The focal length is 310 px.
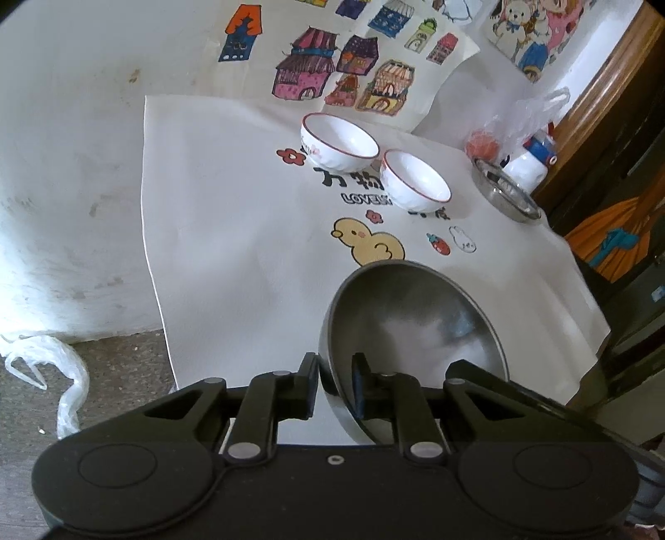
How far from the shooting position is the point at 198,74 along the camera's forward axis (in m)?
0.285

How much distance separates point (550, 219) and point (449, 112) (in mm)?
556

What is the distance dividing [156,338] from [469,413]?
0.850 meters

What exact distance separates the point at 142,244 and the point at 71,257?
0.148m

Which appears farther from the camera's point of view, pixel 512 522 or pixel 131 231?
pixel 131 231

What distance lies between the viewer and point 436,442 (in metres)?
0.060

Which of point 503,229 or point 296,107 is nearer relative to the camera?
point 296,107

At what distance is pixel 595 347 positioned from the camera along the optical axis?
38.3 centimetres

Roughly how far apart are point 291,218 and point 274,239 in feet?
0.105

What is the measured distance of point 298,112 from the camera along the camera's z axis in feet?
1.236

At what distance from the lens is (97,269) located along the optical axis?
463 millimetres

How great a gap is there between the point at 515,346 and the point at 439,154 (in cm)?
37.6

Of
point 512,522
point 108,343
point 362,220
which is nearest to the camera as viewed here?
point 512,522

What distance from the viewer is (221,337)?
0.168 meters

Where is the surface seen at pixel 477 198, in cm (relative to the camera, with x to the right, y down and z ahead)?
(23.3, -14.4, 45.8)

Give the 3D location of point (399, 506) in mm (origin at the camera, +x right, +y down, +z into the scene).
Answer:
(11, 39, 44)

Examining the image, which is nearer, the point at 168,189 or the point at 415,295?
the point at 415,295

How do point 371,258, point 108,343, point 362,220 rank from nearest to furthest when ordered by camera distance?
1. point 371,258
2. point 362,220
3. point 108,343

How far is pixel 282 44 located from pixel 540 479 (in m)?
0.435

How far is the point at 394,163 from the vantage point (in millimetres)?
339

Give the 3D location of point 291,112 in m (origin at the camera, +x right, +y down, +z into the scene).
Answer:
(-0.059, -0.233, 0.366)

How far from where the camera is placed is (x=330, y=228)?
26.4 centimetres

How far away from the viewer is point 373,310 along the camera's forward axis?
17.8cm
